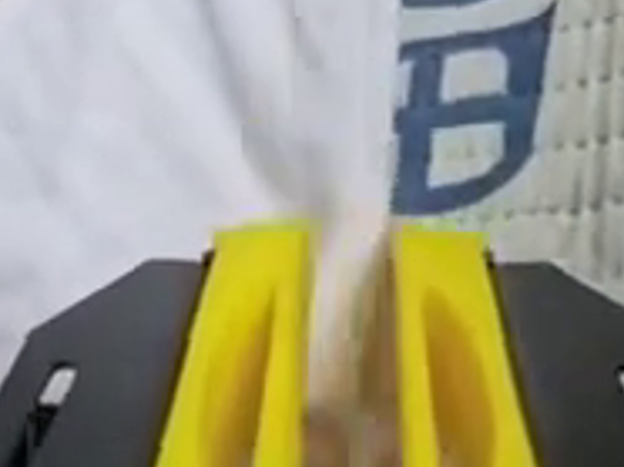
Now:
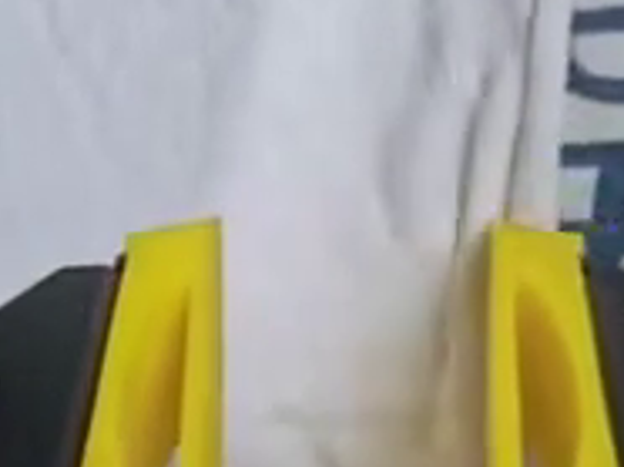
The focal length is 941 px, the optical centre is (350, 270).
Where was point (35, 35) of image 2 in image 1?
out of view
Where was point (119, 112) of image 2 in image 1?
out of view
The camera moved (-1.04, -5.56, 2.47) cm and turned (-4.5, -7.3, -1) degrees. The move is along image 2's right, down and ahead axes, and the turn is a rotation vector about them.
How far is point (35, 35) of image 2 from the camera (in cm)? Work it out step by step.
Same point in image 1: out of view, so can't triangulate
Depth ~ 37.6 cm
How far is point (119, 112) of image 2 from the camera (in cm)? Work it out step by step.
Same point in image 1: out of view, so can't triangulate
Depth ~ 33.2 cm
